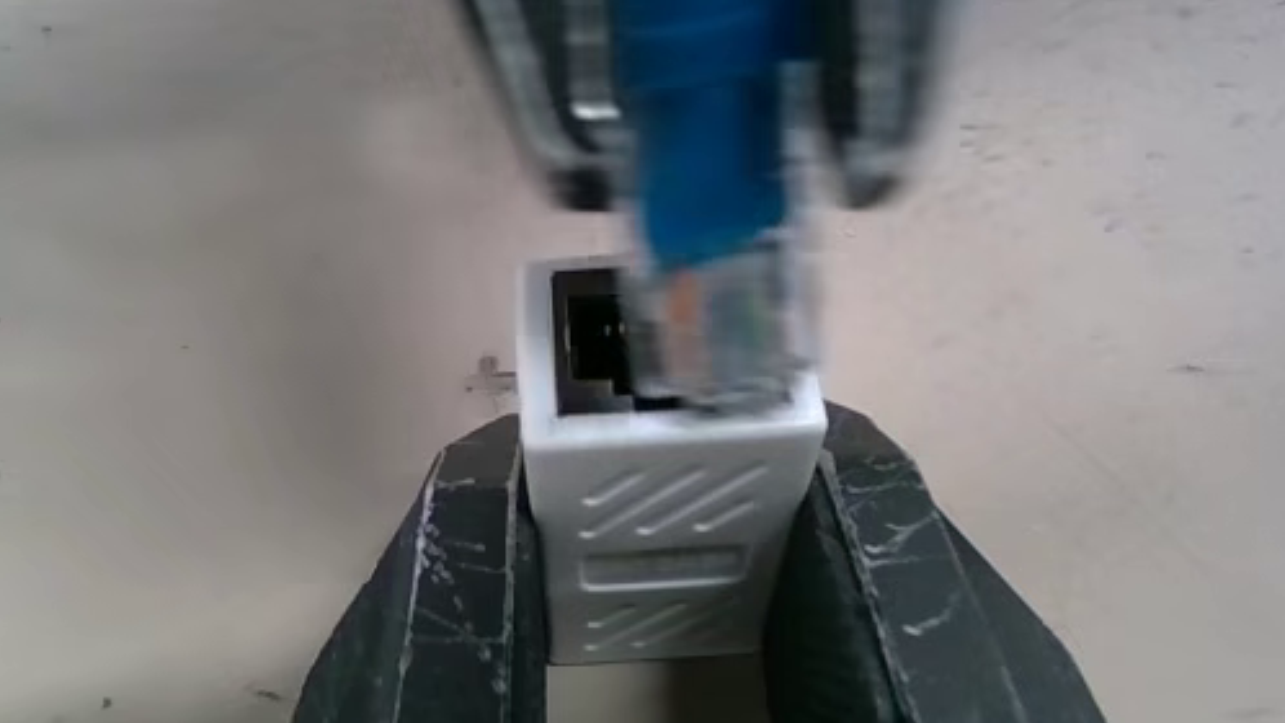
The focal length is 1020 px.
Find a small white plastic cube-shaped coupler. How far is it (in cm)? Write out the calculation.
Pixel: (664, 507)
Edge pixels: (525, 462), (816, 462)
Size in pixels = 816 - 525 = 291 px
True size ≈ 2.1 cm
Depth = focal length · true size / size in pixels = 1020 · 2.1 / 291 = 7.4 cm
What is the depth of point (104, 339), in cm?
11.4
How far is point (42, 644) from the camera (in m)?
0.094
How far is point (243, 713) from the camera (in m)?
0.089
